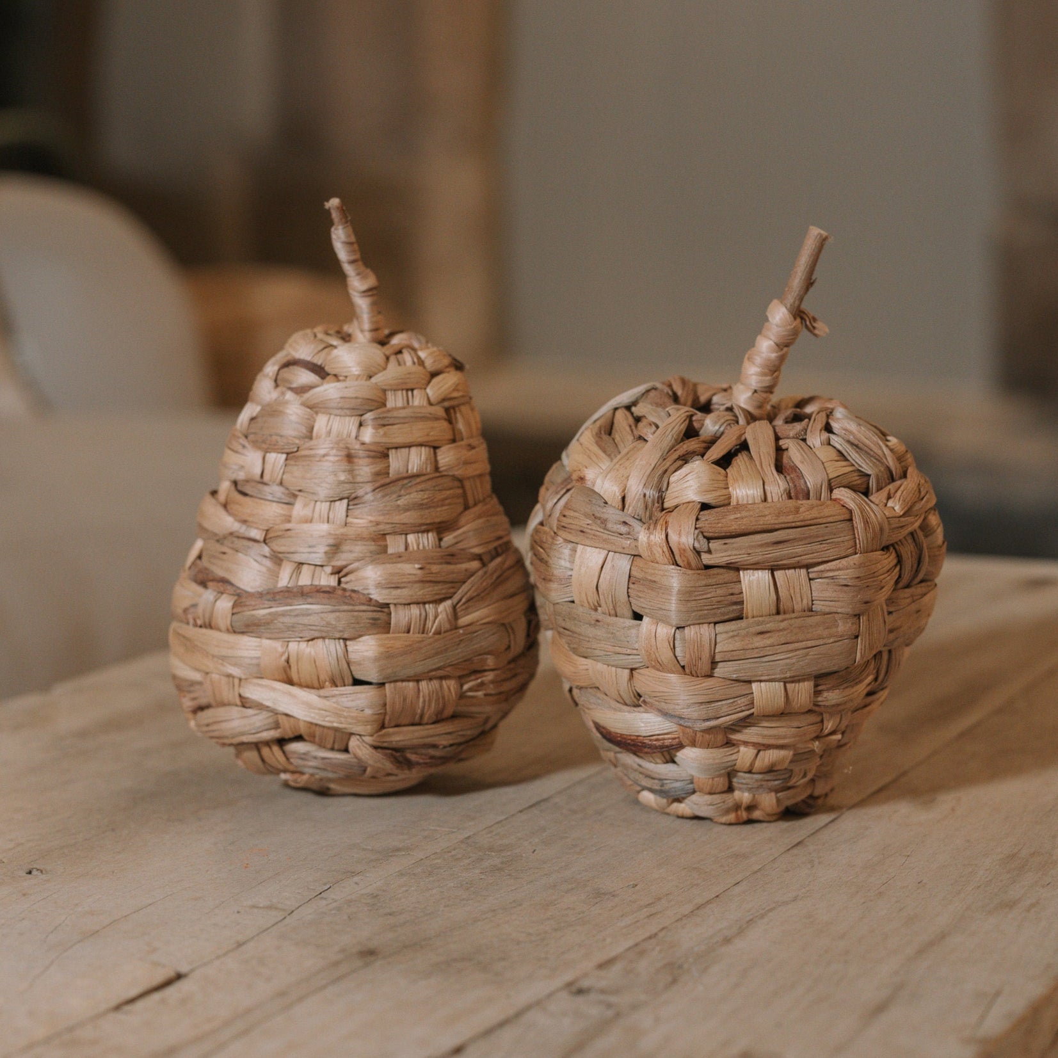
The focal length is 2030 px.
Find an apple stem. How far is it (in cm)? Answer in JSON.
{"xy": [780, 331], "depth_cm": 55.5}
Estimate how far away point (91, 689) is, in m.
0.703
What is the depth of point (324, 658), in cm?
55.4
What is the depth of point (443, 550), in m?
0.566
